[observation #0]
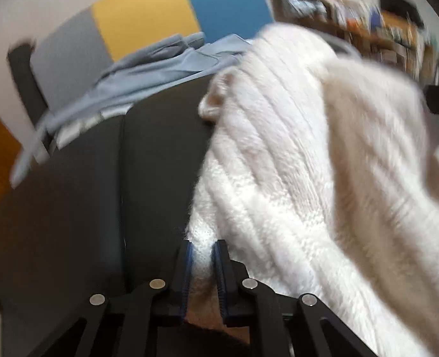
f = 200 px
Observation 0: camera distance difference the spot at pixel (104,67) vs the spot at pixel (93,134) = 347 mm
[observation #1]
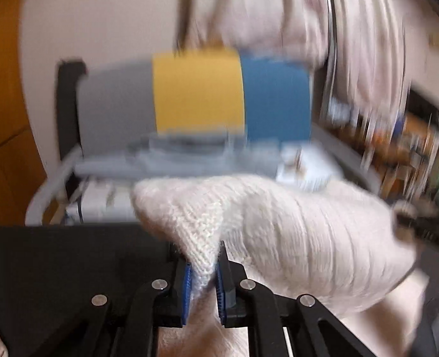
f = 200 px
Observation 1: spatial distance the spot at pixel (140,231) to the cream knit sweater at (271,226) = 314 mm
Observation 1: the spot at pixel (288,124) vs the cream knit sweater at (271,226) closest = The cream knit sweater at (271,226)
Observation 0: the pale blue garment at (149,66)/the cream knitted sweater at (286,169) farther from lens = The pale blue garment
